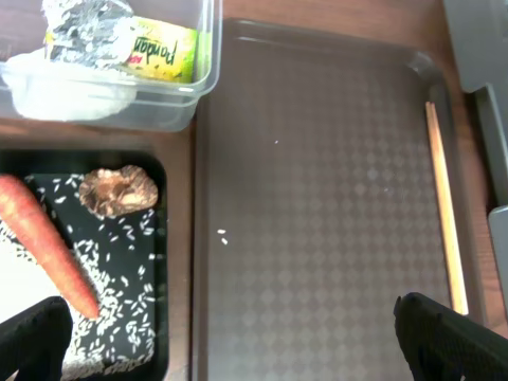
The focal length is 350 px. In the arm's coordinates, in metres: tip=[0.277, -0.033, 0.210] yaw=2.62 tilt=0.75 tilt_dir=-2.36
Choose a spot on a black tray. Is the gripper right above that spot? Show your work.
Black tray: pixel (32, 160)
Going straight down, the gripper lands at: (173, 292)
Error right in the image ≈ -0.123 m
Error up in the image ≈ 0.106 m
Image right, in the arm's axes = (cos(yaw), sin(yaw)) = (cos(2.62), sin(2.62)) = (-0.867, 0.498)
Image up, in the arm's axes = (-sin(yaw), cos(yaw)) = (-0.498, -0.867)
Move = error right × image right + error up × image up = -0.123 × (-0.867, 0.498) + 0.106 × (-0.498, -0.867) = (0.054, -0.153) m
New position = tip + move = (0.277, -0.033) + (0.054, -0.153) = (0.331, -0.186) m
Distance to move = √(0.054² + (-0.153)²) = 0.162 m
Lined up (within 0.02 m)? 0.162 ≥ 0.02, so no
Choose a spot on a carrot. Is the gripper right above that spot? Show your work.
Carrot: pixel (41, 246)
Going straight down, the gripper lands at: (173, 292)
Error right in the image ≈ -0.104 m
Error up in the image ≈ 0.035 m
Image right, in the arm's axes = (cos(yaw), sin(yaw)) = (cos(2.62), sin(2.62)) = (-0.867, 0.498)
Image up, in the arm's axes = (-sin(yaw), cos(yaw)) = (-0.498, -0.867)
Move = error right × image right + error up × image up = -0.104 × (-0.867, 0.498) + 0.035 × (-0.498, -0.867) = (0.073, -0.082) m
New position = tip + move = (0.277, -0.033) + (0.073, -0.082) = (0.350, -0.115) m
Distance to move = √(0.073² + (-0.082)²) = 0.110 m
Lined up (within 0.02 m)? 0.110 ≥ 0.02, so no
